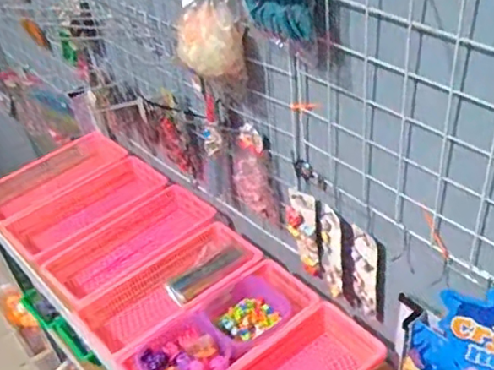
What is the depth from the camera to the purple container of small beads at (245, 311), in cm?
93.1
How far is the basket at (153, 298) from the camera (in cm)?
99.2
